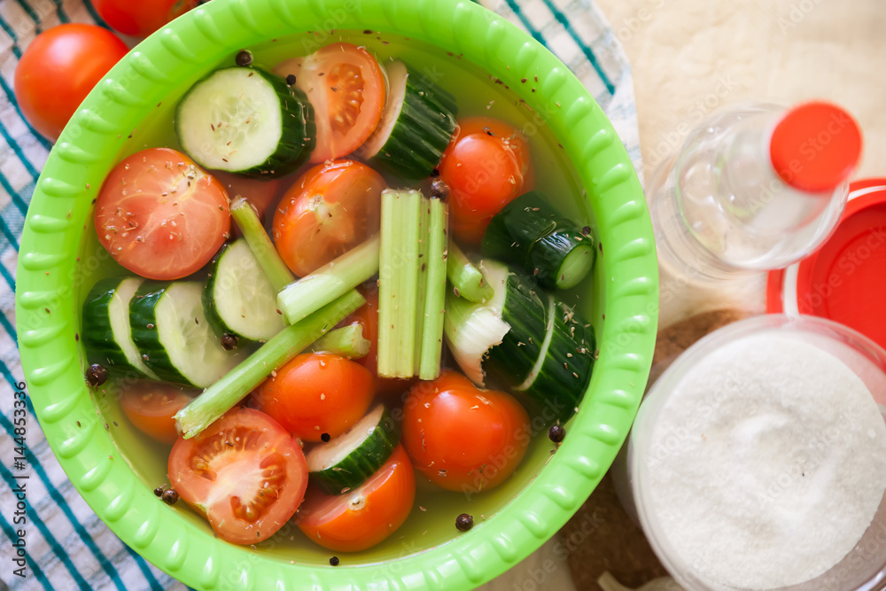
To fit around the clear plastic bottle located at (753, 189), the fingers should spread 7.3 cm.
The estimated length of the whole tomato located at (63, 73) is 5.4 cm.
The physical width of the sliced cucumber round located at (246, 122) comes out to 4.2 cm.
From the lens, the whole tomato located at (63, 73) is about 37.5 cm away.
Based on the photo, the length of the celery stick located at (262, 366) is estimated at 9.1 cm.
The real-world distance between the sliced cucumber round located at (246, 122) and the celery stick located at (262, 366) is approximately 9.8 cm.
